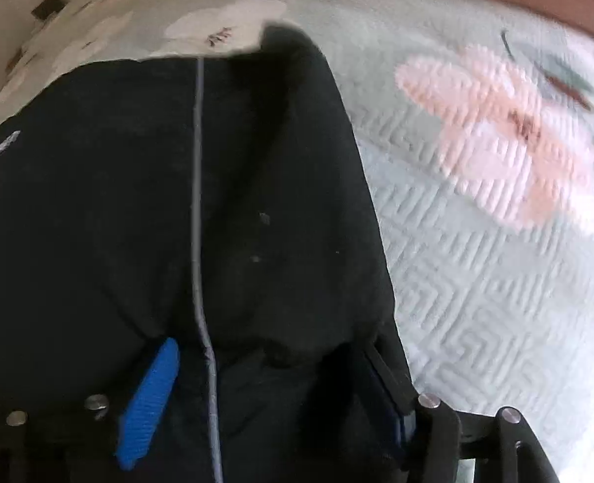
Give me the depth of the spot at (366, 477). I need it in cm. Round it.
~10 cm
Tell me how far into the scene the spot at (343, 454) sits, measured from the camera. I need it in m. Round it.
~0.11 m
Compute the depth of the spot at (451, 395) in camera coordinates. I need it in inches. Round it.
~5 in
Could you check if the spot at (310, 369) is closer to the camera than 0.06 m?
nope
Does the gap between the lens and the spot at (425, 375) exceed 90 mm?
yep
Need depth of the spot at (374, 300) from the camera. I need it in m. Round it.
~0.13 m
